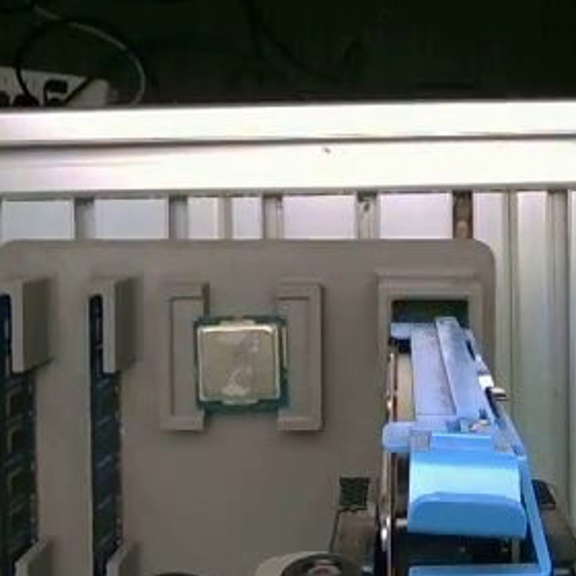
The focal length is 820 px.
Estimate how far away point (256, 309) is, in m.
0.330
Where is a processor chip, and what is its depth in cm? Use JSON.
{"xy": [239, 352], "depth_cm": 32.3}
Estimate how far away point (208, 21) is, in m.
1.159
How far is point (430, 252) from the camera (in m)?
0.334
